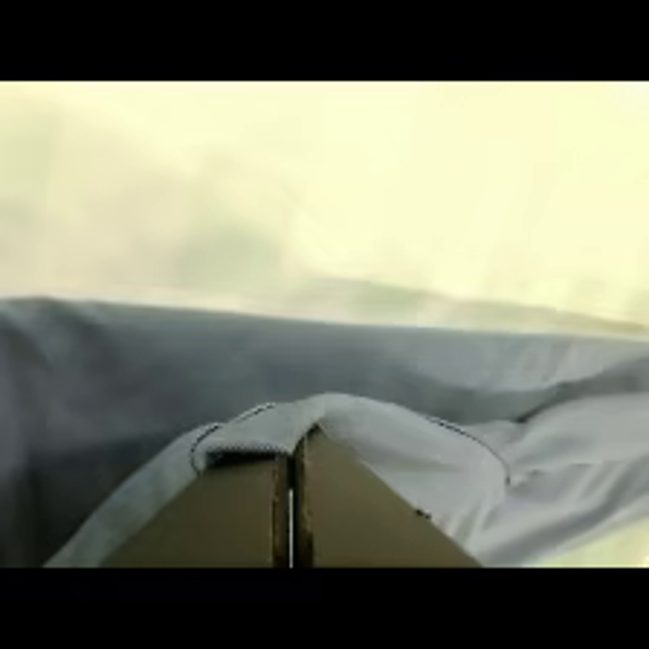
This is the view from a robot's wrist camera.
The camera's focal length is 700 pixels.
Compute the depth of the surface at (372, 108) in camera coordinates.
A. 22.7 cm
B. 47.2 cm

A. 22.7 cm

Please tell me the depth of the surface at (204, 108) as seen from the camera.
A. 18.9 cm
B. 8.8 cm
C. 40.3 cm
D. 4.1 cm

A. 18.9 cm

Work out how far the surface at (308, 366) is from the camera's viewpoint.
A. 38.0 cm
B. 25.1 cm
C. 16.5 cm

B. 25.1 cm

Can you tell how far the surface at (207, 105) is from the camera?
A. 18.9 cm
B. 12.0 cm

A. 18.9 cm

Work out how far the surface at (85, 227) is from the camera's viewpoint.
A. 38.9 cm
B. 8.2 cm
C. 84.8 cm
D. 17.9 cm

D. 17.9 cm

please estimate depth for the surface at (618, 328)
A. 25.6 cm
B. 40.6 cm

B. 40.6 cm

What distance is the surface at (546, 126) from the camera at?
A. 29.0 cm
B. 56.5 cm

A. 29.0 cm

